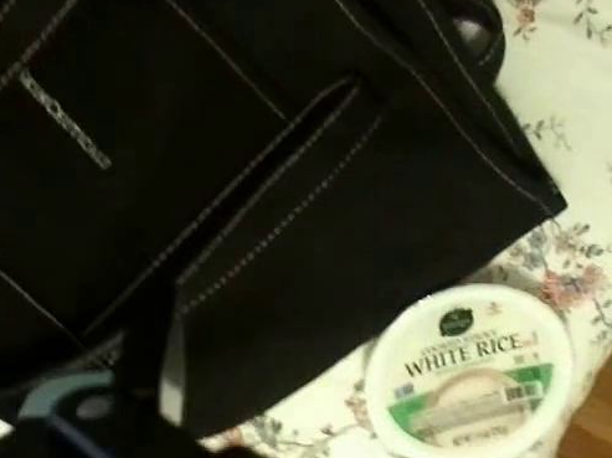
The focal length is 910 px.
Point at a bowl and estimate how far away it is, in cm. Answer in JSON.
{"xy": [471, 377], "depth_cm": 59.6}
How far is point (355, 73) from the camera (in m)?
0.517
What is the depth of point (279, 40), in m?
0.504
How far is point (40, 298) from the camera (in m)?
0.533
